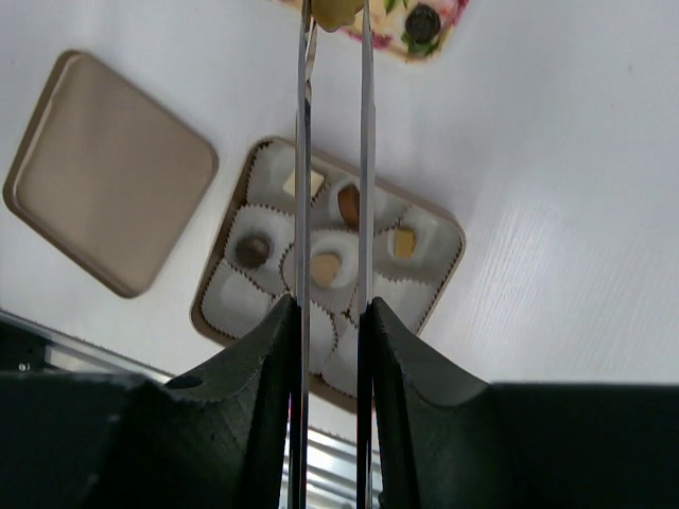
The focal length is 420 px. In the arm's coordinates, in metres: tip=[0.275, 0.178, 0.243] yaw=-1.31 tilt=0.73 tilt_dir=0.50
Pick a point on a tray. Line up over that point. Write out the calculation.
Tray: pixel (418, 278)
Going straight down, the gripper lands at: (387, 236)
Offset right in the image ≈ 0.027 m
Offset up in the image ≈ -0.034 m
Image right, in the arm's axes = (cos(yaw), sin(yaw)) = (cos(-1.31), sin(-1.31)) = (0.258, -0.966)
Image up, in the arm's axes = (-sin(yaw), cos(yaw)) = (0.966, 0.258)
Move = offset right × image right + offset up × image up = 0.027 × (0.258, -0.966) + (-0.034) × (0.966, 0.258) = (-0.026, -0.035) m
Target = tip + move = (0.275, 0.178) + (-0.026, -0.035) = (0.249, 0.143) m
Distance to move = √((-0.026)² + (-0.035)²) = 0.044 m
Lined up to begin with (within 0.02 m)? 0.044 ≥ 0.02, so no
